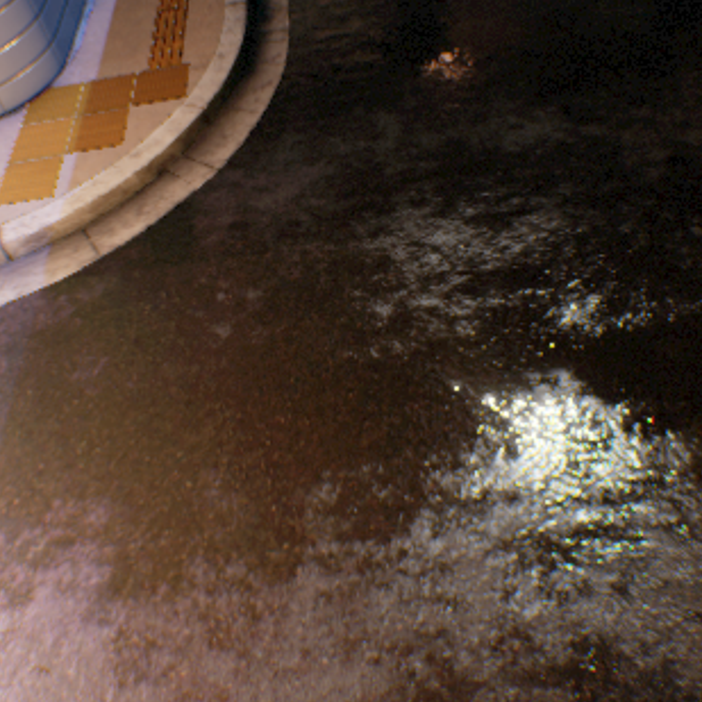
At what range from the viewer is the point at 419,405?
4320 mm

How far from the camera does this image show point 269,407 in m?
4.41

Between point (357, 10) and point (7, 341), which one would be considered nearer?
point (7, 341)

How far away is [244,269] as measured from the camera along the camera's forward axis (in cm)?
502

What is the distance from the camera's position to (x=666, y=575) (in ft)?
12.2

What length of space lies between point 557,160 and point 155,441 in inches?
133

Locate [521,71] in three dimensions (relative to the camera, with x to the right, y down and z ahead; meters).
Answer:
(1.39, -2.33, 5.83)

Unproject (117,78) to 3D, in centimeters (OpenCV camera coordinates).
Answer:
(-213, -248, 613)

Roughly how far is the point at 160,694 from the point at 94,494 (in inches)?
44.3

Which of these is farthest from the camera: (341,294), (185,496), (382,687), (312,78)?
(312,78)

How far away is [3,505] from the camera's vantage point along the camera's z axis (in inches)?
168

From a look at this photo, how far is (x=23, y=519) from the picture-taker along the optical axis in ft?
13.8

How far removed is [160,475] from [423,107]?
3491 mm

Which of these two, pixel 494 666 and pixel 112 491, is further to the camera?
pixel 112 491

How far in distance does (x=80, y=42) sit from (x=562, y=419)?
561cm

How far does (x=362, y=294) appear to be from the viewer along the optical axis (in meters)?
4.79

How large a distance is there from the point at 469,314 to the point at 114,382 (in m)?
2.28

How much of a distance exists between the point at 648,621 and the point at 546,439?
93 cm

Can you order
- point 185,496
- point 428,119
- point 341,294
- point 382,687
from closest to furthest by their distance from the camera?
point 382,687
point 185,496
point 341,294
point 428,119

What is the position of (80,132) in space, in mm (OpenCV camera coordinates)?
(-2296, -1850, 5753)

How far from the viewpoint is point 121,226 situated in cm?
538

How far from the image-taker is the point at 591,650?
3591 mm

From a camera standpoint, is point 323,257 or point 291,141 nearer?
point 323,257
